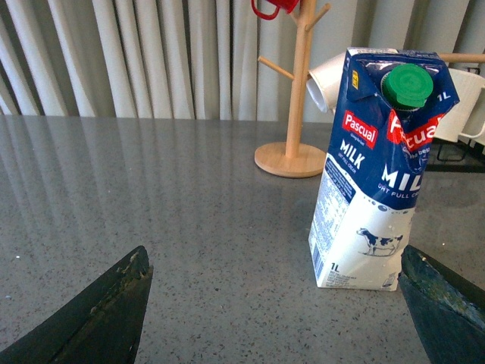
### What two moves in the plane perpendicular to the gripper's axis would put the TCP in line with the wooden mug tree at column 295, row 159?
right by 8.0 centimetres and down by 14.2 centimetres

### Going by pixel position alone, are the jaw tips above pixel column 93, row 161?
no

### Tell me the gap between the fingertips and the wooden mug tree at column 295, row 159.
approximately 41.1 centimetres

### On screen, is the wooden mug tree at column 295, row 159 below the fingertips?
no

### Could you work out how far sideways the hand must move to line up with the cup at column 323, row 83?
right by 10.7 centimetres

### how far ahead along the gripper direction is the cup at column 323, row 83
approximately 36.4 centimetres

